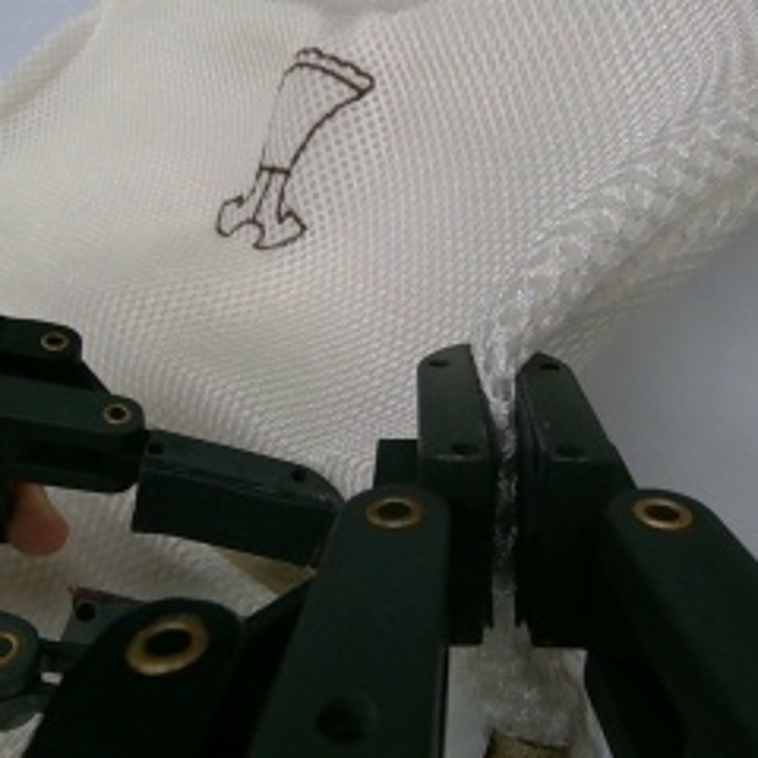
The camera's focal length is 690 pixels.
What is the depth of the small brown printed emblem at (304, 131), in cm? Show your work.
Actual span ≈ 7.1 cm
Endpoints: (252, 240), (339, 58)
Span in pixels = √((339 - 252)² + (240 - 58)²) = 202 px
Distance = focal length · actual span / span in pixels = 690 · 7.1 / 202 = 24.3 cm
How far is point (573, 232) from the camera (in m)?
0.111
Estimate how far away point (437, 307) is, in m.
0.194
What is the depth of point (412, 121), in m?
0.219
